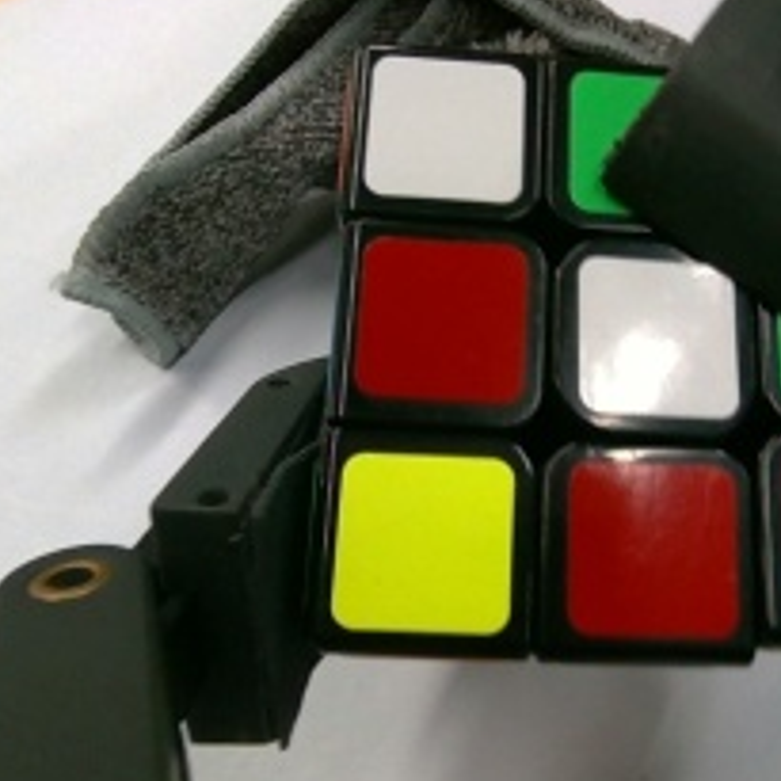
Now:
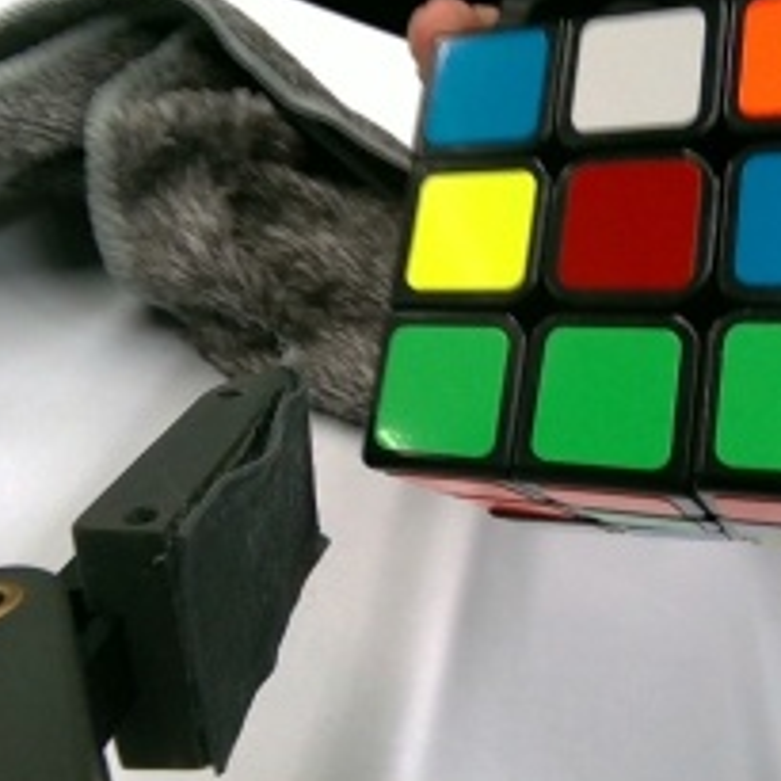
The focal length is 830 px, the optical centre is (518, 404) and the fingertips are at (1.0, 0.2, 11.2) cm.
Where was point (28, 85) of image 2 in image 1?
[307, 91]
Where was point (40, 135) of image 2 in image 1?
[323, 139]
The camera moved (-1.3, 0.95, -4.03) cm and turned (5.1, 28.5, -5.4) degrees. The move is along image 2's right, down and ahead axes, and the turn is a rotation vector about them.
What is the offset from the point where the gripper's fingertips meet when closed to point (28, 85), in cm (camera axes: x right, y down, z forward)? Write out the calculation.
In image 1: (307, 91)
Lens distortion: small
With the camera's turn undone = (307, 91) rotated by (-5.1, -28.5, 5.4) degrees = (-187, 49)
Parallax in x = -187 - 28 = -215 px
Pixels from centre = -187 - 518 = -705 px
Depth = (focal length * move right - pixels from centre * move ahead) / parallax = (830 * (-1.3) - (-705) * (-4.03)) / (-215) = (-1079 - 2841.15) / (-215) = -3920.15 / (-215) = 18.2 cm
Right of the camera: about -10.9 cm
Down from the camera: about -7.1 cm
From the fingertips = (right, down, depth) - fingertips = (-10.9, -7.1, 18.2) - (1.0, 0.2, 11.2) = (-11.9, -7.3, 7.0) cm
If I closed now, would that point be between the fingertips? no
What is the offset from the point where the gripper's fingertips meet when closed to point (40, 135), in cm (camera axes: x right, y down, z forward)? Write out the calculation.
In image 1: (323, 139)
Lens distortion: small
With the camera's turn undone = (323, 139) rotated by (-5.1, -28.5, 5.4) degrees = (-171, 112)
Parallax in x = -171 - 40 = -211 px
Pixels from centre = -171 - 518 = -689 px
Depth = (focal length * move right - pixels from centre * move ahead) / parallax = (830 * (-1.3) - (-689) * (-4.03)) / (-211) = (-1079 - 2776.67) / (-211) = -3855.67 / (-211) = 18.3 cm
Right of the camera: about -10.7 cm
Down from the camera: about -6.0 cm
From the fingertips = (right, down, depth) - fingertips = (-10.7, -6.0, 18.3) - (1.0, 0.2, 11.2) = (-11.7, -6.2, 7.1) cm
If I closed now, would that point be between the fingertips? no
